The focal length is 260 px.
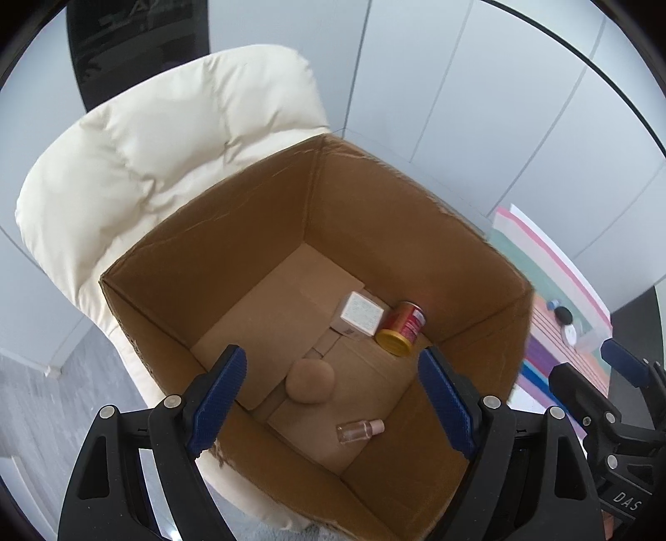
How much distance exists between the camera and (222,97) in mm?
281

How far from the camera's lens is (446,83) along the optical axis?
0.73 meters

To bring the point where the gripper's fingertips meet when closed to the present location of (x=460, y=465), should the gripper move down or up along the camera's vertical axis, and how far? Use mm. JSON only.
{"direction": "down", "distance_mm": 102}

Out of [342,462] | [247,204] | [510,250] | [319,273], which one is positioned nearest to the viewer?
[247,204]

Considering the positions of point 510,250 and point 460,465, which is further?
point 510,250

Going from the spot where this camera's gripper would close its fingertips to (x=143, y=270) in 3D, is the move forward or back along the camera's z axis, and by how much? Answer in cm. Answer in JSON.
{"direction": "forward", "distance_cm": 4.0}

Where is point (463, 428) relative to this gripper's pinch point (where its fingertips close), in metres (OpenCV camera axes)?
(0.043, 0.012, -0.066)

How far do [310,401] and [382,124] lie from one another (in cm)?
125.1

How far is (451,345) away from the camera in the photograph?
329mm

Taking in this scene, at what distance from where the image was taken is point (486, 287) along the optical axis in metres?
0.25

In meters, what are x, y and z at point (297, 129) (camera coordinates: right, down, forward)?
(-0.055, -0.253, 0.370)

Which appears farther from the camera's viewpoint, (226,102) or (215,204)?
(226,102)

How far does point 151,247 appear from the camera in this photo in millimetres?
167

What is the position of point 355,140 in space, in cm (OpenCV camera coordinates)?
(13.7, -78.3, 127.0)

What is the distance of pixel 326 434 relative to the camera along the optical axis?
30.0cm

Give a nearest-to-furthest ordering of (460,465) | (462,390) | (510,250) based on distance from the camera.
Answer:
(462,390) < (460,465) < (510,250)

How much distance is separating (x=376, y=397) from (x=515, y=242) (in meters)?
0.46

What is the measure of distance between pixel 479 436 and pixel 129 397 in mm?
959

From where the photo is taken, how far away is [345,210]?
1.064 ft

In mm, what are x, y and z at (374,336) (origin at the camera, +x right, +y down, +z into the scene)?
(66, 83, 376)

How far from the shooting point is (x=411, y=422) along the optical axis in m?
0.26

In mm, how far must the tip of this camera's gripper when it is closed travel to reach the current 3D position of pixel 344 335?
236

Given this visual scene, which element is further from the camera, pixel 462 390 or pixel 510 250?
pixel 510 250

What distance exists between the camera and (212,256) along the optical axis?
0.823 feet

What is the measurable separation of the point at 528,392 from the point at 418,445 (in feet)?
0.93

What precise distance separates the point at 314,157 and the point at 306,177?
0.100ft

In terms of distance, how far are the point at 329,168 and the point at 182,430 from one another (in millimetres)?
297
